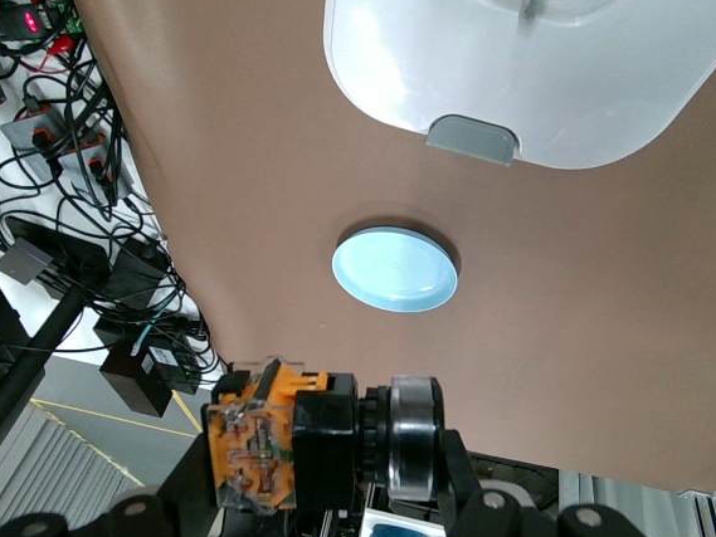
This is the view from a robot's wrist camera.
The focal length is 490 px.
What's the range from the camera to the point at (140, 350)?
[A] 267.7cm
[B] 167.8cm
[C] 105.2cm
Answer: [C] 105.2cm
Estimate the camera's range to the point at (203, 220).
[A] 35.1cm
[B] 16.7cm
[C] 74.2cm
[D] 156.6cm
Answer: [C] 74.2cm
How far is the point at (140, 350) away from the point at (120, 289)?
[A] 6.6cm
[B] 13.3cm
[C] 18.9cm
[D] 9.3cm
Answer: [C] 18.9cm
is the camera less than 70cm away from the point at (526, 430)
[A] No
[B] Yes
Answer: [A] No
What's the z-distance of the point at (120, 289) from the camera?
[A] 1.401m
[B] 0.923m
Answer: [B] 0.923m
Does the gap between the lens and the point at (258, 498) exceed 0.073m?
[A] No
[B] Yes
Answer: [B] Yes
